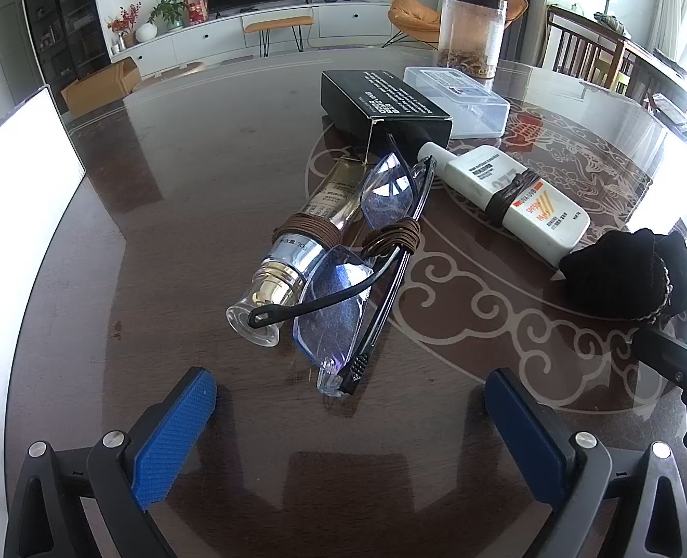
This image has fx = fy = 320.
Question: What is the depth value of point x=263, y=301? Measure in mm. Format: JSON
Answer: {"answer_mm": 109}

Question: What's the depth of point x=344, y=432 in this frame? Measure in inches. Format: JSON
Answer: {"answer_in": 4.2}

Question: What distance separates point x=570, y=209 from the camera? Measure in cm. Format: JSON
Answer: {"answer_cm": 15.1}

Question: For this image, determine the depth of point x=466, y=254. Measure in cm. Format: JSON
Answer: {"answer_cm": 15.4}

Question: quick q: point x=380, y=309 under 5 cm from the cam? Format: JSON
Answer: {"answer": false}

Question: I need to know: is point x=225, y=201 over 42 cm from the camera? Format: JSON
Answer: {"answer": false}

